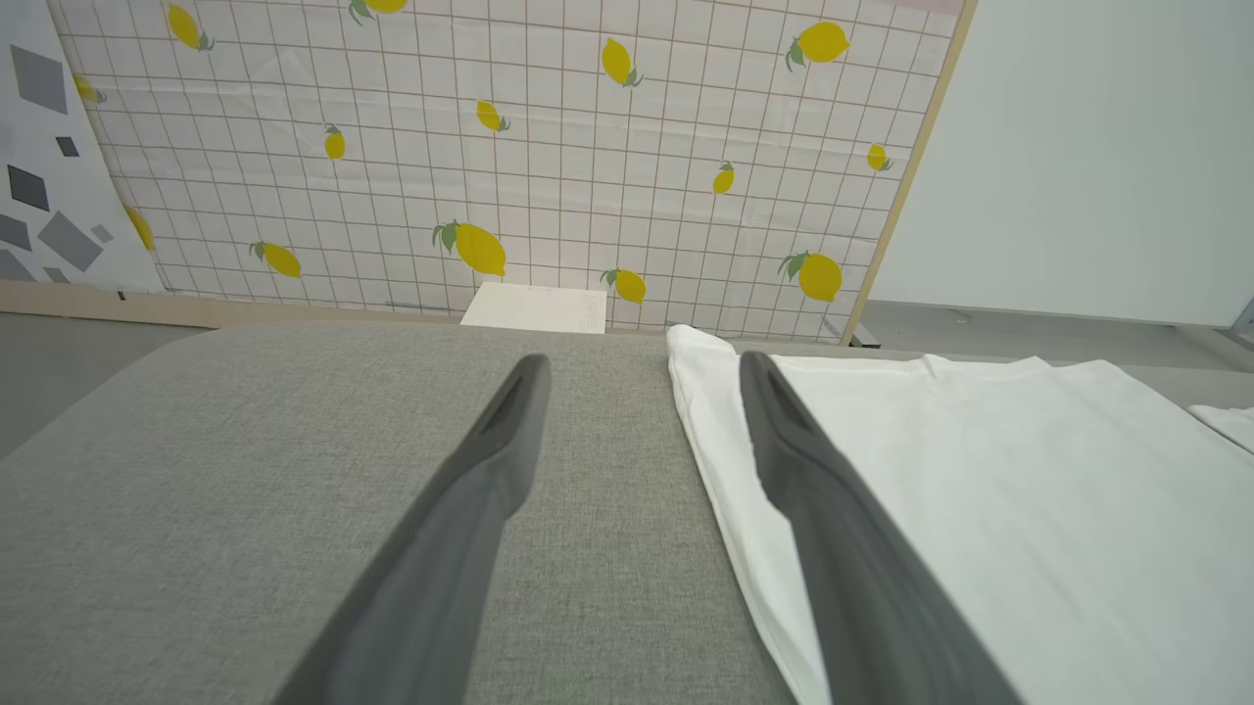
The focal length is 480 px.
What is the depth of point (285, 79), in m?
0.667
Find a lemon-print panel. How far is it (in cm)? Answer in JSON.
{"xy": [490, 146], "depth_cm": 72.5}
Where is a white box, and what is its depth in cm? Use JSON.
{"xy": [537, 306], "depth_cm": 79.8}
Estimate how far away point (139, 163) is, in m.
0.724
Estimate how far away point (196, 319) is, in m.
0.888
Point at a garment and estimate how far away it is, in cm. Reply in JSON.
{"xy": [981, 509], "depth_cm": 22.5}
